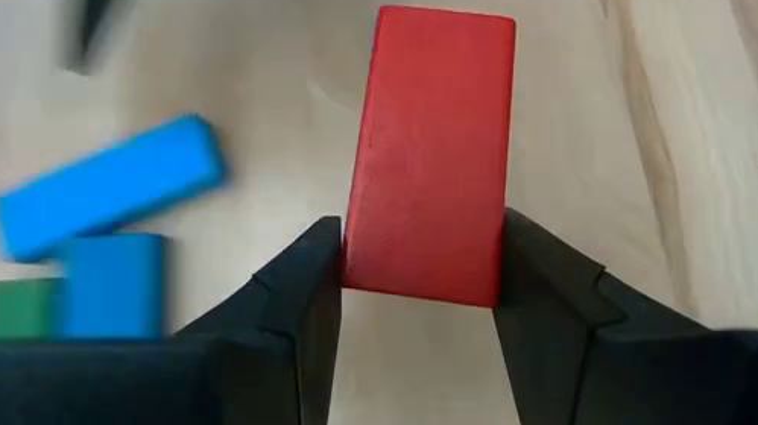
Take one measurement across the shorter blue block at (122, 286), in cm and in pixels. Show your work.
Real size ≈ 3.4 cm
Endpoints: (60, 286), (166, 286)
Size in the image = 166 - 60 = 106 px
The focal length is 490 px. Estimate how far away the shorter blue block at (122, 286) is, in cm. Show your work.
Distance = focal length · real size / size in the image = 490 · 3.4 / 106 = 15.7 cm
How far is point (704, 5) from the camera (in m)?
0.186
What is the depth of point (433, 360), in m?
0.157
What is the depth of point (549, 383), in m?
0.070
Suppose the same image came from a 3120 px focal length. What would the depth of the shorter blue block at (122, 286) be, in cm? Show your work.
Distance = focal length · real size / size in the image = 3120 · 3.4 / 106 = 100.1 cm
